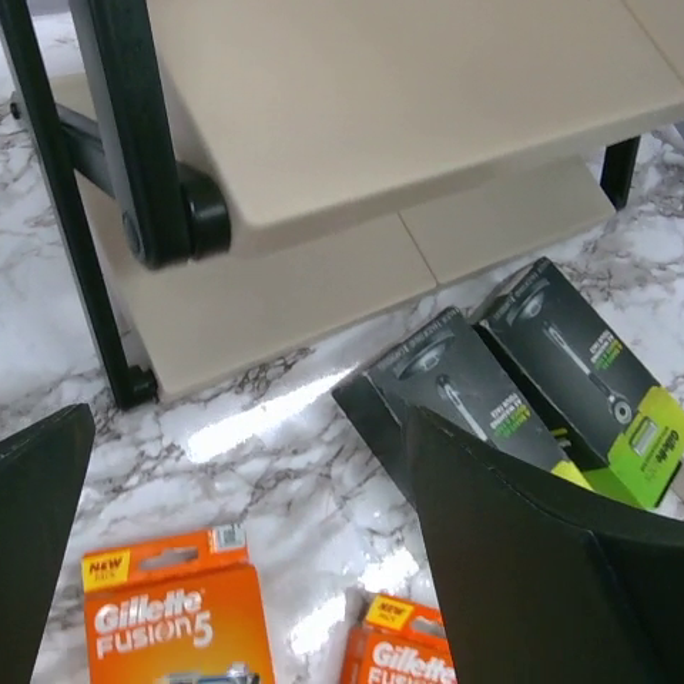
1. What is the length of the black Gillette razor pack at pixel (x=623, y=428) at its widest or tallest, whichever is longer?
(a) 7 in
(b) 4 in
(a) 7 in
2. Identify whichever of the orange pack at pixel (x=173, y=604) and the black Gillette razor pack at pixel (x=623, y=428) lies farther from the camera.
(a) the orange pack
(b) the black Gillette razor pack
(b) the black Gillette razor pack
